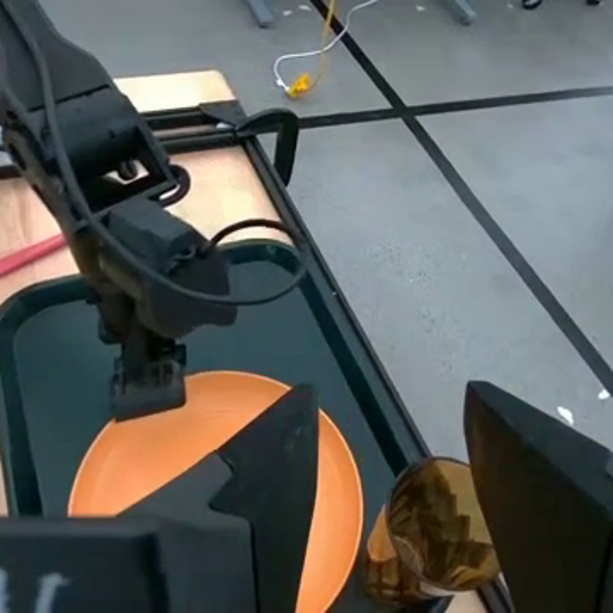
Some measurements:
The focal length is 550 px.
Can the camera see the cup right now? Answer: Yes
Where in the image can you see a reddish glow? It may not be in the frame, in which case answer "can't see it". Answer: can't see it
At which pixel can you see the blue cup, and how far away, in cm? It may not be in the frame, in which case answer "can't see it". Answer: can't see it
